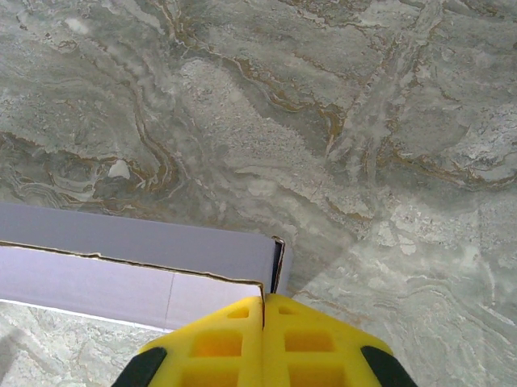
fingers to the box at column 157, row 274 forward along the approach axis: 22 millimeters
L/R offset from the jaws to the box: Left by 38 millimeters
